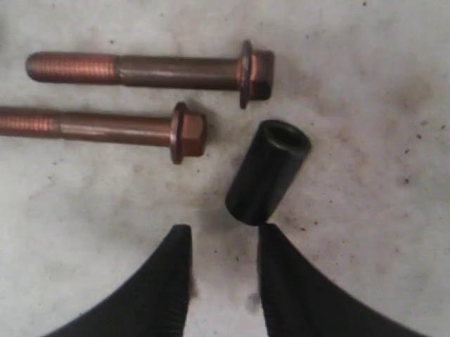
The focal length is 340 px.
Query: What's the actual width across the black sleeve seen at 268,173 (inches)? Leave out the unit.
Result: 0.8
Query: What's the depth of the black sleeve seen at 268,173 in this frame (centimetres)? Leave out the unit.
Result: 11.9
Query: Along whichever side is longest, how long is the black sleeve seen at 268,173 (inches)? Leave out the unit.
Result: 1.6
